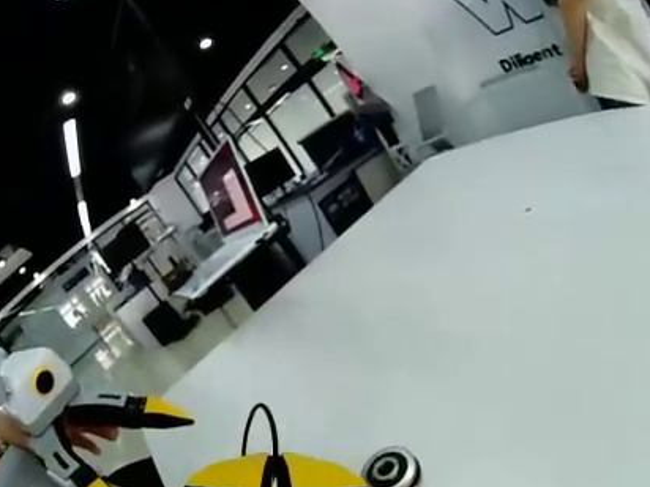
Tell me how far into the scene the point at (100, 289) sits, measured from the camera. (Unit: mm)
About 4231mm.
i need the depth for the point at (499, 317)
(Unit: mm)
About 295mm.
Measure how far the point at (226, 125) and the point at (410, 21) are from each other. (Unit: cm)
About 325cm.
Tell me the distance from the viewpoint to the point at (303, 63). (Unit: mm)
About 3424mm.
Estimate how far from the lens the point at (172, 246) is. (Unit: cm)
About 404cm.
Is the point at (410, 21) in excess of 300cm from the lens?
No.
